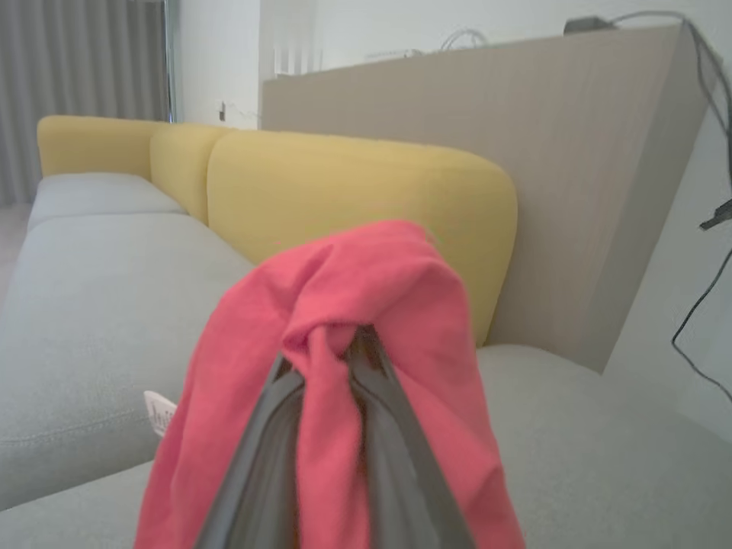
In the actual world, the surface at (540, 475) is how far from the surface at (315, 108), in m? approximately 1.30 meters
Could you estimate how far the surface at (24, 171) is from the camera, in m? approximately 2.62 meters
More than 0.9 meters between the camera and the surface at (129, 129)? yes
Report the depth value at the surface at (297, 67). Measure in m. approximately 1.71 meters
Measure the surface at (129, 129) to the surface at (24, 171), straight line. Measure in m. approximately 1.22 meters
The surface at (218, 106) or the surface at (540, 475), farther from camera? the surface at (218, 106)
